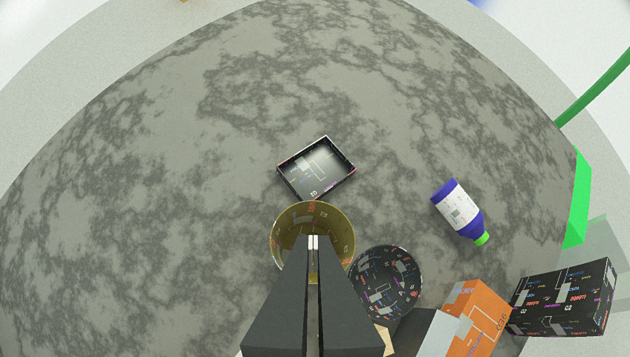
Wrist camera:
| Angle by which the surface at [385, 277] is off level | 0° |
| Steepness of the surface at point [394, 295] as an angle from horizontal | 43° |
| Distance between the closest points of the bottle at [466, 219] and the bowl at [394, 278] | 115 millimeters |
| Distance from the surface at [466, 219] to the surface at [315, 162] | 288 millimeters |
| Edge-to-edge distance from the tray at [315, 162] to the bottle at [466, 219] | 144 millimeters |
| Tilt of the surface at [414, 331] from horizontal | 90° |
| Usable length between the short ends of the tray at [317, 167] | 106 millimeters |
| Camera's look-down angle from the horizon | 65° |
